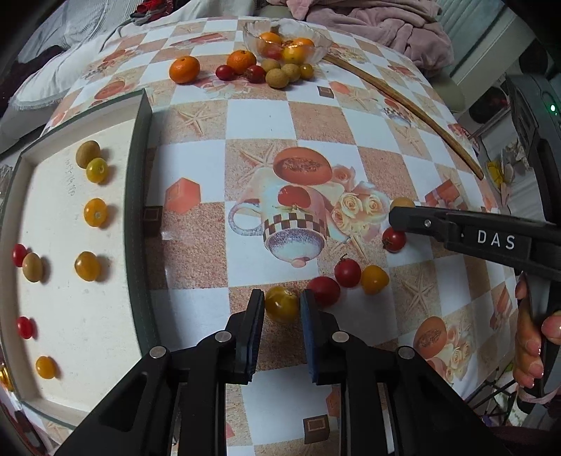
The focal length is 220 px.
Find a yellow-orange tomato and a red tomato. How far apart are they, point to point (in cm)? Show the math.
Yellow-orange tomato: pixel (281, 303), depth ≈ 12.7 cm
Red tomato: pixel (347, 269), depth ≈ 14.7 cm
Offset across the image ≈ 5.0 cm
Depth offset = 14.7 - 12.7 = 2.0 cm
Total distance = √(offset across the image² + depth offset²) = √(5.0² + 2.0²) = 5.4 cm
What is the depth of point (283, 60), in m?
0.208
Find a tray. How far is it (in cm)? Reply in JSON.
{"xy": [108, 314], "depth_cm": 11.4}
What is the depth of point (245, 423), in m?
0.114
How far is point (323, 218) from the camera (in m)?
0.171
